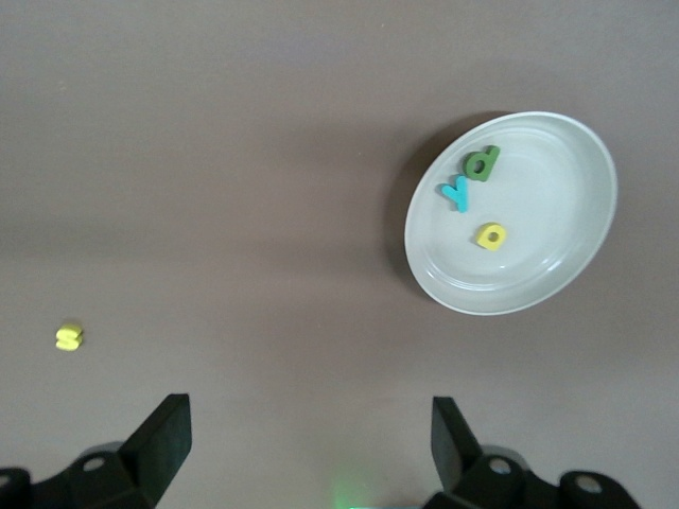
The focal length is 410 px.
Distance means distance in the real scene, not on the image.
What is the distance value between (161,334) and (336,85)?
0.961 feet

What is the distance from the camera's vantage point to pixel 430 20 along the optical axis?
314mm

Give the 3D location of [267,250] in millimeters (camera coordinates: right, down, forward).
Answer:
(-70, -5, 385)

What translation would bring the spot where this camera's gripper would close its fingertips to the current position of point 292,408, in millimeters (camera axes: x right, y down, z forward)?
(-48, 119, 316)

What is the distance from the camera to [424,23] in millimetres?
314

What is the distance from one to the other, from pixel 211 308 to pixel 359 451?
10.93 inches

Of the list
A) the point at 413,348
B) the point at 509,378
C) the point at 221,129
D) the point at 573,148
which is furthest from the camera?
the point at 509,378

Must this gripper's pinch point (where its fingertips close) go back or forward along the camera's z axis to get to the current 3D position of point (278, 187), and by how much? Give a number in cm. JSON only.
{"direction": "forward", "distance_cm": 19.5}

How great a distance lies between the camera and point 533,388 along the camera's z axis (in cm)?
51.0

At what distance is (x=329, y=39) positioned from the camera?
31.2 cm

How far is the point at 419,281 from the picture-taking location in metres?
0.390

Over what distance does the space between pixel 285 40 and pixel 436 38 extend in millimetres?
117

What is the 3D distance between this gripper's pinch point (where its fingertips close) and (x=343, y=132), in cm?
24.4

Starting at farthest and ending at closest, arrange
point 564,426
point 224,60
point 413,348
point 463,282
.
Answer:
point 564,426, point 413,348, point 463,282, point 224,60

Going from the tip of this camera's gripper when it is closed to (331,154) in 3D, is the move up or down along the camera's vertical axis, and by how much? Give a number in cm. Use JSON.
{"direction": "up", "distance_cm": 14.7}

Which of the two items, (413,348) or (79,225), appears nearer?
(79,225)

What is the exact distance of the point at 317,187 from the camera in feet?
1.191

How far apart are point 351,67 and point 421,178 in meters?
0.105

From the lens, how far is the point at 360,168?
1.179 feet

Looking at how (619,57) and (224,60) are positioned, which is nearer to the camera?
(224,60)

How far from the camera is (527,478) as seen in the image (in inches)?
4.00

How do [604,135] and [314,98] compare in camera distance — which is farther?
[604,135]

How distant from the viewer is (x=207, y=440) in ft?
1.597

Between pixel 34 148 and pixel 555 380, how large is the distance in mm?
593

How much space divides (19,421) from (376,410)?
1.296 feet

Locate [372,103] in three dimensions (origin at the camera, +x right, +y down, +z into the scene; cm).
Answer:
(2.5, -12.5, 33.6)

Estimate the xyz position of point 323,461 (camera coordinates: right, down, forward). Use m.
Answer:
(-0.025, 0.266, 0.527)
